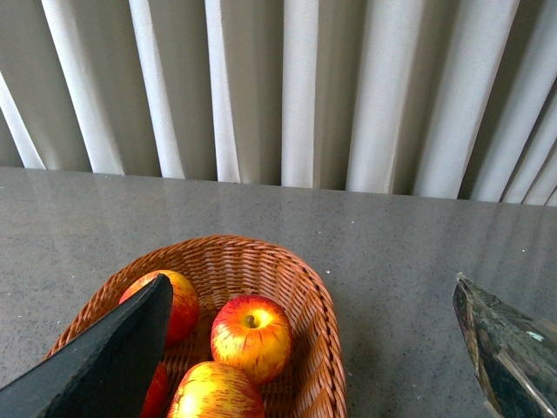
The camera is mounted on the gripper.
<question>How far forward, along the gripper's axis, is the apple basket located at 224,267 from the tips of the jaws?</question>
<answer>25.1 centimetres</answer>
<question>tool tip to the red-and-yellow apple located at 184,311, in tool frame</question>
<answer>Left: 9.5 centimetres, down: 17.0 centimetres, forward: 15.6 centimetres</answer>
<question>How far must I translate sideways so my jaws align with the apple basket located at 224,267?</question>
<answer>Left: 7.2 centimetres</answer>
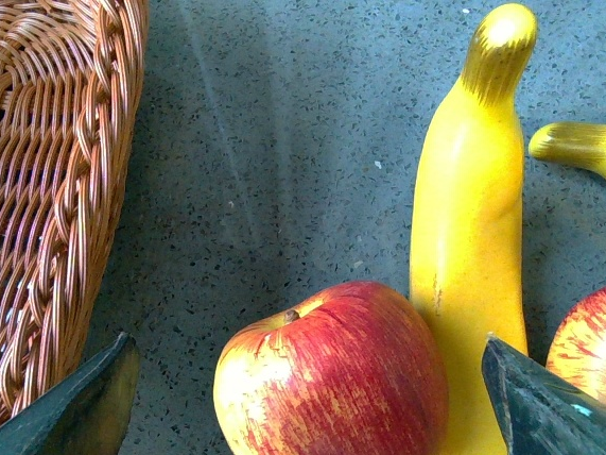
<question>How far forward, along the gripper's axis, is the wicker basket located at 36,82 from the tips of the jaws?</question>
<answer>15.1 centimetres</answer>
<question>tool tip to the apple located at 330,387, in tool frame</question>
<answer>Right: 0.7 centimetres, down: 1.4 centimetres, forward: 0.2 centimetres</answer>
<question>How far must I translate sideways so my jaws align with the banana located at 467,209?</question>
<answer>Right: 6.0 centimetres</answer>
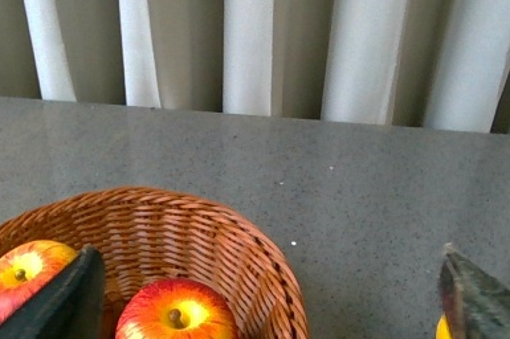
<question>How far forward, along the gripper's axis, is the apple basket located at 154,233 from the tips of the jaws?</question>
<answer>25.0 centimetres</answer>
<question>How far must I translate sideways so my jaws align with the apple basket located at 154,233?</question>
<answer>Left: 5.9 centimetres</answer>
